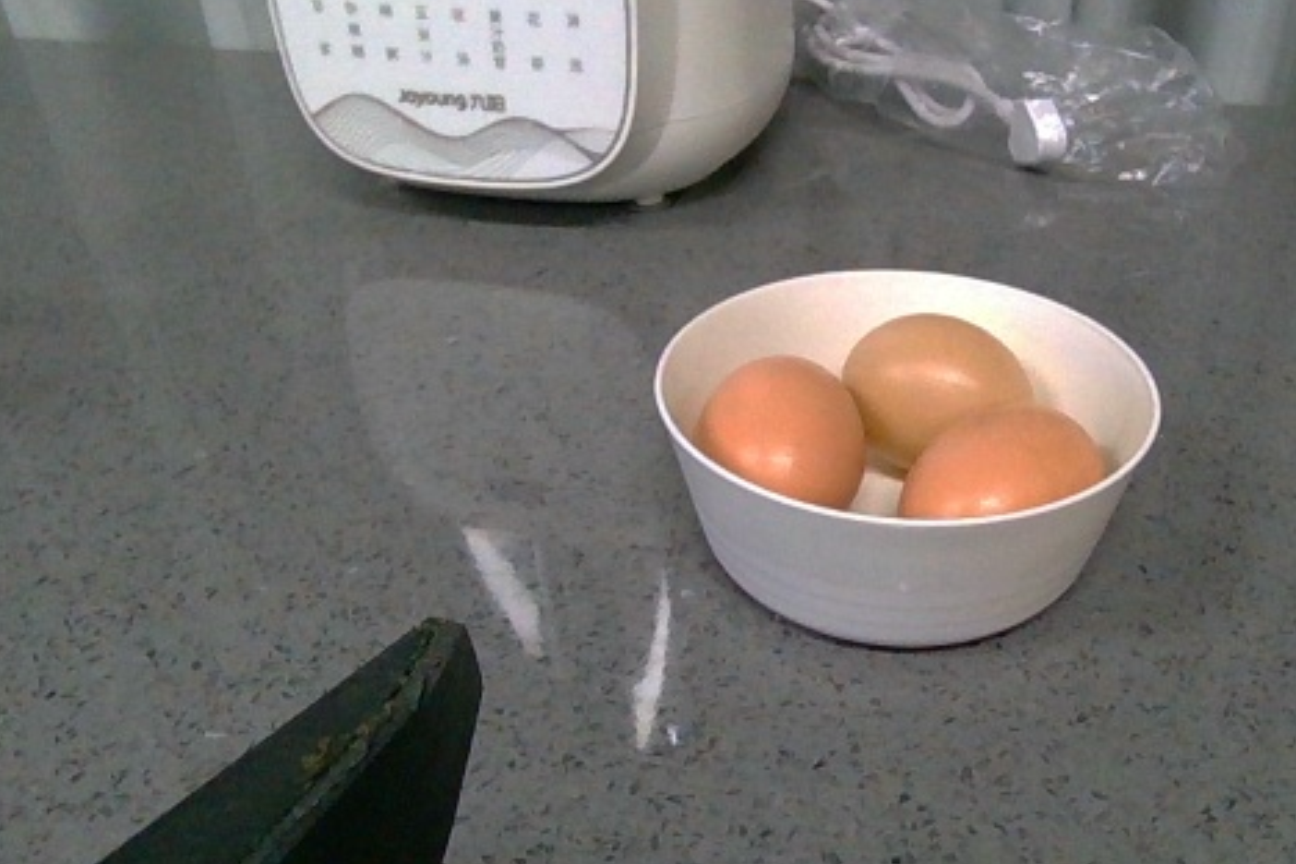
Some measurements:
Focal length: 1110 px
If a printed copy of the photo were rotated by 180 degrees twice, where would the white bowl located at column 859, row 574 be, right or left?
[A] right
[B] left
A
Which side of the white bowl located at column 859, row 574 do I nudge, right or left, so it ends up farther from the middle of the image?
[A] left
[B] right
A
